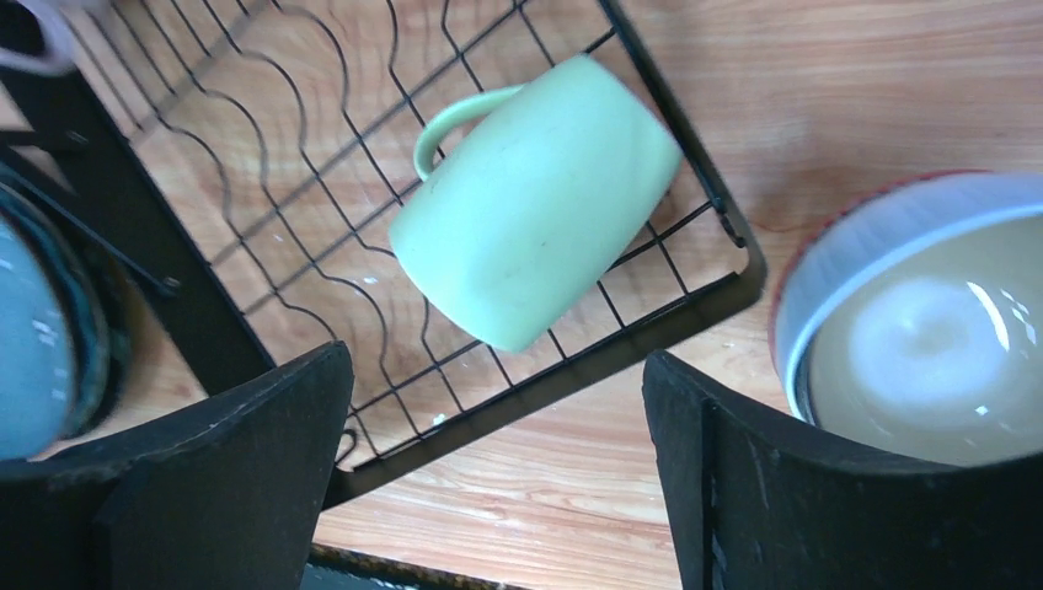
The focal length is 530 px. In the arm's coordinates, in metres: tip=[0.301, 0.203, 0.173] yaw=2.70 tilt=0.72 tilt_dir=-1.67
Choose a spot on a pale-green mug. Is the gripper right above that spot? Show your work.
Pale-green mug: at (523, 215)
Where the gripper would land: (544, 308)
Offset right in the image ≈ -0.005 m
Offset up in the image ≈ 0.035 m
Image right, in the arm's axes = (cos(yaw), sin(yaw)) = (cos(2.70), sin(2.70)) = (-0.904, 0.427)
Image up, in the arm's axes = (-sin(yaw), cos(yaw)) = (-0.427, -0.904)
Move = offset right × image right + offset up × image up = -0.005 × (-0.904, 0.427) + 0.035 × (-0.427, -0.904) = (-0.010, -0.034) m
Target = tip + move = (0.301, 0.203) + (-0.010, -0.034) = (0.291, 0.169) m
Distance to move = √((-0.010)² + (-0.034)²) = 0.035 m
Lined up (within 0.02 m)? 0.035 ≥ 0.02, so no
